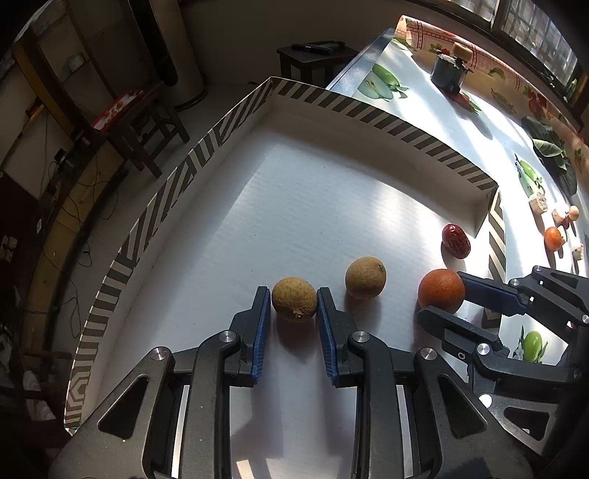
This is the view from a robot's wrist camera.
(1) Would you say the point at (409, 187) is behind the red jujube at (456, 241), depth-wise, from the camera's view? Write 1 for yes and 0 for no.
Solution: 1
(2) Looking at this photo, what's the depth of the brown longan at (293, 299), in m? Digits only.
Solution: 0.108
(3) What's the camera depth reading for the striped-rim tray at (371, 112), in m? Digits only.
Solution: 0.156
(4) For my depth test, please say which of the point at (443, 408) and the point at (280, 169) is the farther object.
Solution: point at (280, 169)
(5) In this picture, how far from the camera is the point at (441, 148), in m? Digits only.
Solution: 0.145
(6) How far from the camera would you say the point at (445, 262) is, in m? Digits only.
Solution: 0.141
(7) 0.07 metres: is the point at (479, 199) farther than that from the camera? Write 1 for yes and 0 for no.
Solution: 1
